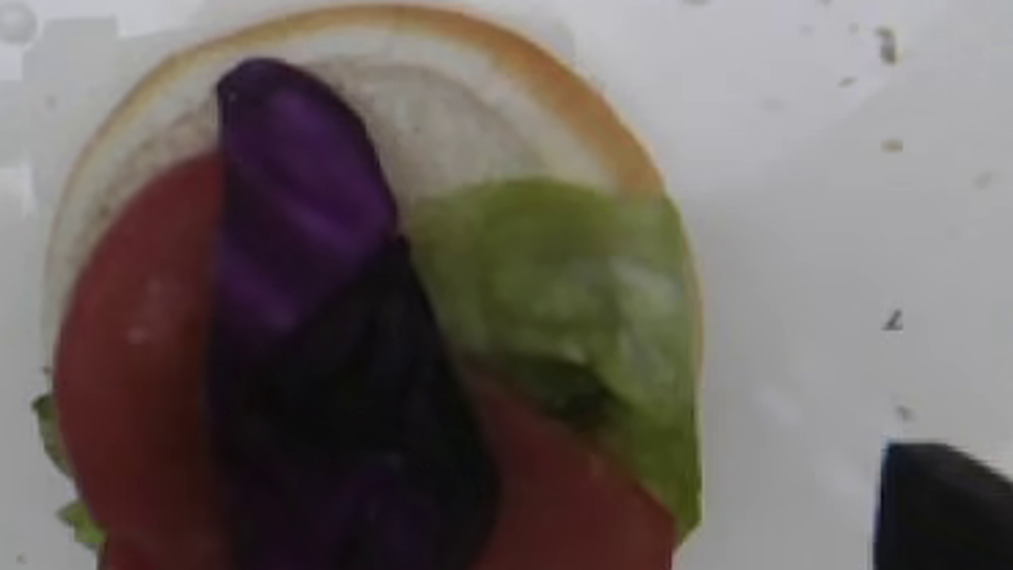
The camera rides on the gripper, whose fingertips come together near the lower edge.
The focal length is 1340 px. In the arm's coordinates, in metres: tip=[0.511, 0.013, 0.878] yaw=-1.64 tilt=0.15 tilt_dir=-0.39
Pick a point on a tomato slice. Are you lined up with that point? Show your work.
Tomato slice: pixel (579, 554)
Spot straight below the gripper: (364, 383)
Error right in the image: about 0.029 m
Error up in the image: about -0.028 m
Image right, in the arm's axes = (cos(yaw), sin(yaw)) = (cos(-1.64), sin(-1.64)) = (-0.069, -0.998)
Image up, in the arm's axes = (-sin(yaw), cos(yaw)) = (0.998, -0.069)
Move = error right * image right + error up * image up = 0.029 * (-0.069, -0.998) + (-0.028) * (0.998, -0.069) = (-0.030, -0.027) m
New position = tip + move = (0.511, 0.013) + (-0.030, -0.027) = (0.481, -0.014) m
Length of the move = sqrt((-0.030)^2 + (-0.027)^2) = 0.040 m
Lined up (within 0.02 m)? 0.040 >= 0.02, so no
